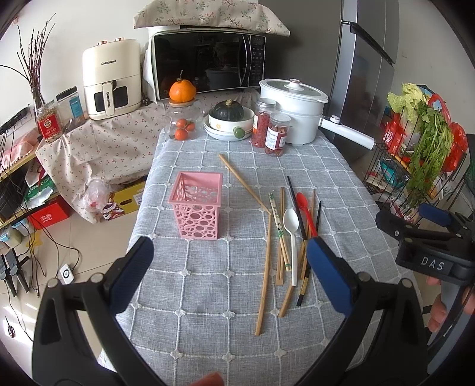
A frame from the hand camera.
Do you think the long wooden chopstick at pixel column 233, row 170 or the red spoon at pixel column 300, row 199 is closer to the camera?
the red spoon
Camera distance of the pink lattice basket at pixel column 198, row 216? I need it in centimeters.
roughly 27.5 cm
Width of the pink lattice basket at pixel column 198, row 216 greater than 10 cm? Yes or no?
no
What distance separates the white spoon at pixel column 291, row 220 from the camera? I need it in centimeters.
roughly 34.3 cm
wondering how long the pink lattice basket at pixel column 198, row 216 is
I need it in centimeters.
roughly 11.7 cm
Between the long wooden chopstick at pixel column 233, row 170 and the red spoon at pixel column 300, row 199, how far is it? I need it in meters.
roughly 0.175 m
